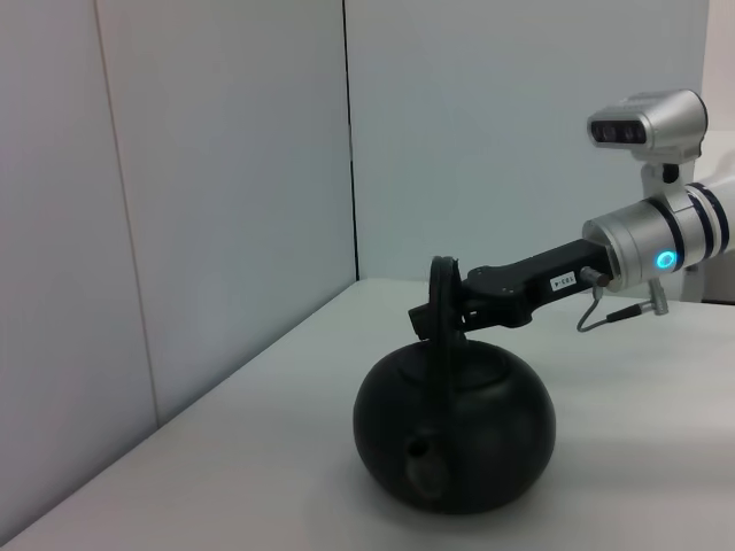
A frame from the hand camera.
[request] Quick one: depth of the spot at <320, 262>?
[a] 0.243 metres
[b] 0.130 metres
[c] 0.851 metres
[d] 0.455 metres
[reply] c
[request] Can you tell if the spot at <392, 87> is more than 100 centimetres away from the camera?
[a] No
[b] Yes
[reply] a
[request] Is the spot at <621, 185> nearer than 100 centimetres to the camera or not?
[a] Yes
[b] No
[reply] a
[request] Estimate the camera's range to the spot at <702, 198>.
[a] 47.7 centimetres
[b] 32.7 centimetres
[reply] a
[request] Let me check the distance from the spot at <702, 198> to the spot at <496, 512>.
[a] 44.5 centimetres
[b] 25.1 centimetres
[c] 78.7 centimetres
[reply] b
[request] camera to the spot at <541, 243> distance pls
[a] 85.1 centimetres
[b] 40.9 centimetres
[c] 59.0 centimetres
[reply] a
